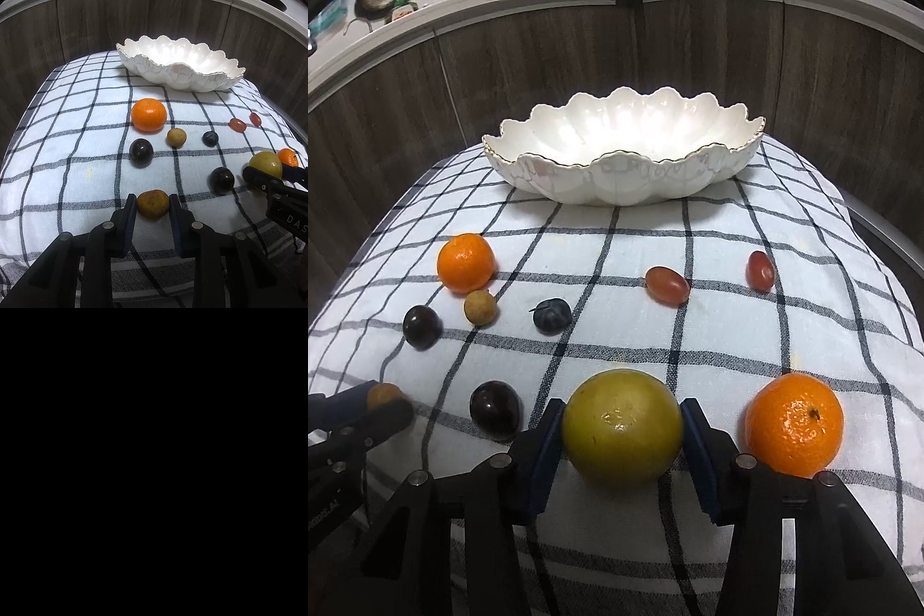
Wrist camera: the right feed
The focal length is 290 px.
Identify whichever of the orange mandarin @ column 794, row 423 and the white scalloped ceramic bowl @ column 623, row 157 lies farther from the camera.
the white scalloped ceramic bowl
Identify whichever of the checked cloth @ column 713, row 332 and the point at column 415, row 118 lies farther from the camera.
the point at column 415, row 118
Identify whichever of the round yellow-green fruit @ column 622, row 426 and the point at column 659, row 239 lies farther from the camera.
the point at column 659, row 239
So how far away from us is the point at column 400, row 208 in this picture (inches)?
12.4 inches
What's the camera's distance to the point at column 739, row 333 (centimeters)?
15.2 centimeters
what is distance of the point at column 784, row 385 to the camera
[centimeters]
10.1 centimeters
